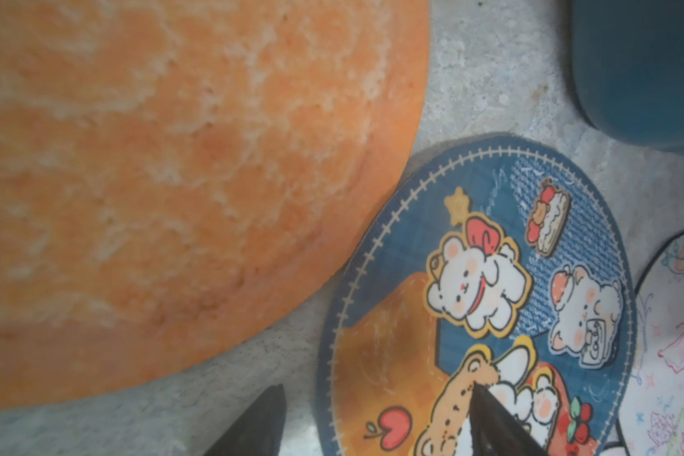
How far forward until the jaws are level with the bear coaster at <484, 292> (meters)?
Looks like 0.03 meters.

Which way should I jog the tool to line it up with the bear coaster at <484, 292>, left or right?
Right, judging by the image.

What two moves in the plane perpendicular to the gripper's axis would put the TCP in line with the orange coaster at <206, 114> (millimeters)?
It's 48 millimeters left and 80 millimeters up.

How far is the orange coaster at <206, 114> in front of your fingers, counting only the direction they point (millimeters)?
About 19 millimeters, forward only.

